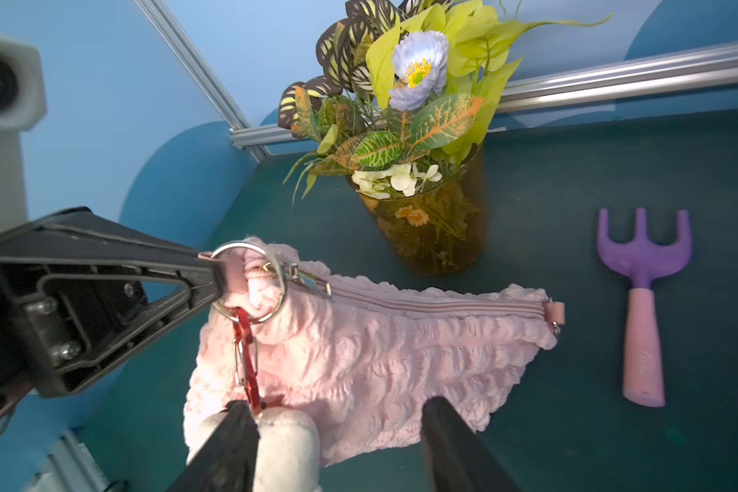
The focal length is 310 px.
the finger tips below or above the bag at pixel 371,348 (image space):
below
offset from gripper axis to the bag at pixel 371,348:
2.3 cm to the right / 4.7 cm down
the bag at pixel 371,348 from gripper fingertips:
9.4 cm
